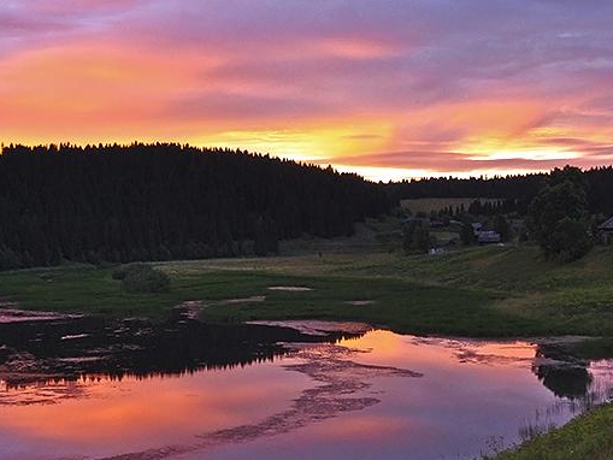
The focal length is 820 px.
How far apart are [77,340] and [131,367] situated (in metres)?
15.3

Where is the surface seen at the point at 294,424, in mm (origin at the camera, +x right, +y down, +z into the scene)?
(-501, 8511, 35639)

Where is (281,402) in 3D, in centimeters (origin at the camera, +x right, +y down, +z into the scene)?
(-122, 855, 4031)

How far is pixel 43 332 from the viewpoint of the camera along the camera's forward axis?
233ft

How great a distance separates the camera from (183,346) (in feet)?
203

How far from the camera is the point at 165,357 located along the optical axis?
57124mm

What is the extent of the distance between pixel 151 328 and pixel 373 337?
20805 mm

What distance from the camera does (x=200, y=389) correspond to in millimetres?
45083

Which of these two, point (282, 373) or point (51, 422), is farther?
point (282, 373)

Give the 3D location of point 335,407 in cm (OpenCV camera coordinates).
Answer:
(140, 845, 3872)

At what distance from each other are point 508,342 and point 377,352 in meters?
10.3

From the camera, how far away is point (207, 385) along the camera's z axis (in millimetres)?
46108

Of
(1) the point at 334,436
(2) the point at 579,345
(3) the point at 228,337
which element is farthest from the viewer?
(3) the point at 228,337

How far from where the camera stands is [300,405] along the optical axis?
130 feet

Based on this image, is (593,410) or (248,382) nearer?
(593,410)

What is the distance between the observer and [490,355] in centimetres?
5358

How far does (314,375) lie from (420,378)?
637 centimetres

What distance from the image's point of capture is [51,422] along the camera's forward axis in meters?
38.0

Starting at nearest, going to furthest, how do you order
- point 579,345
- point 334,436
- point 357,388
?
1. point 334,436
2. point 357,388
3. point 579,345

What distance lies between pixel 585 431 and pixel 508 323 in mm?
40491

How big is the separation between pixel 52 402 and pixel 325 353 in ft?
66.4

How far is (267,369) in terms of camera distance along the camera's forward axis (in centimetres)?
5088

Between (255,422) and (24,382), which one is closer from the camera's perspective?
(255,422)
